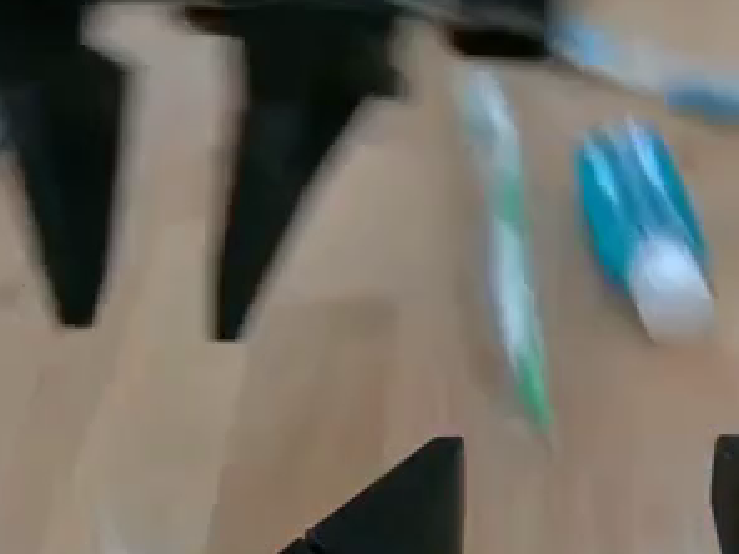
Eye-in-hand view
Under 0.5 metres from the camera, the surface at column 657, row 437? yes
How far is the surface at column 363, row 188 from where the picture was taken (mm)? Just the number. 327
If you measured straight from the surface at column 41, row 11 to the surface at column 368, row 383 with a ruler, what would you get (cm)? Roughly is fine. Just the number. 13
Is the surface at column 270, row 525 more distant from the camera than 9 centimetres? yes
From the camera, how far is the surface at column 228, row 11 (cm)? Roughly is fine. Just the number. 18
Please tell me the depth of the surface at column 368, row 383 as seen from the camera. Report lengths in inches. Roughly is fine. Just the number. 10
